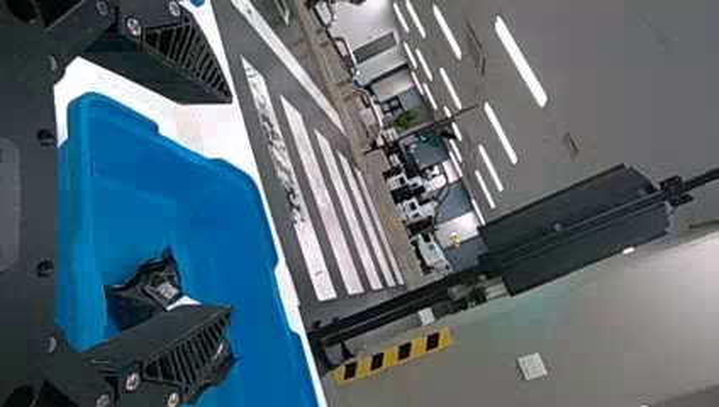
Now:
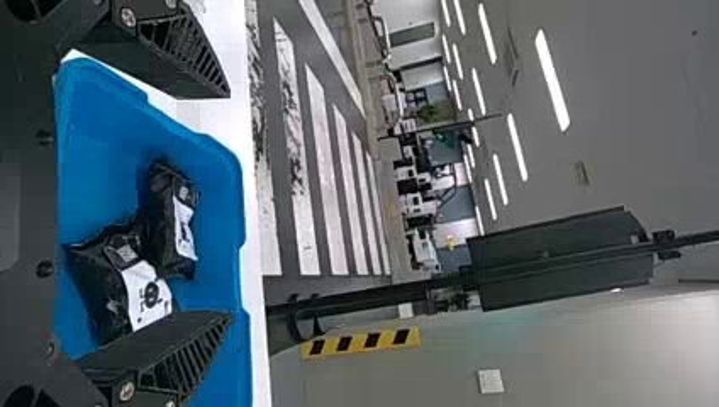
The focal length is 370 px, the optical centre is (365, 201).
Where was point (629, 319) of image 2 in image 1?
[654, 274]
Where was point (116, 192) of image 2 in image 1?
[141, 232]
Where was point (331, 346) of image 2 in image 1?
[365, 366]
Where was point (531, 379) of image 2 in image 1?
[571, 355]
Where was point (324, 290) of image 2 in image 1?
[344, 312]
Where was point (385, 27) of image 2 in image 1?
[348, 46]
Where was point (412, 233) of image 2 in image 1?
[416, 238]
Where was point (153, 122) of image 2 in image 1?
[167, 152]
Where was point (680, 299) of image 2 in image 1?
[698, 243]
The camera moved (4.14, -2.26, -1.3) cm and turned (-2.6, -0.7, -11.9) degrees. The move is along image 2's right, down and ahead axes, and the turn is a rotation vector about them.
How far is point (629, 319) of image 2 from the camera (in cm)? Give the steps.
In image 1: (654, 274)
Lens distortion: small
Corrected for the turn = (654, 274) rotated by (2.6, 0.7, 11.9) degrees = (638, 316)
Parallax in x = 638 - 629 = 9 px, too small to triangulate
Estimated depth ≈ 208.1 cm
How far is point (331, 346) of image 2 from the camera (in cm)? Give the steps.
In image 1: (365, 366)
Lens distortion: small
Corrected for the turn = (365, 366) rotated by (2.6, 0.7, 11.9) degrees = (338, 343)
Parallax in x = 338 - 331 = 7 px, too small to triangulate
Estimated depth ≈ 244.0 cm
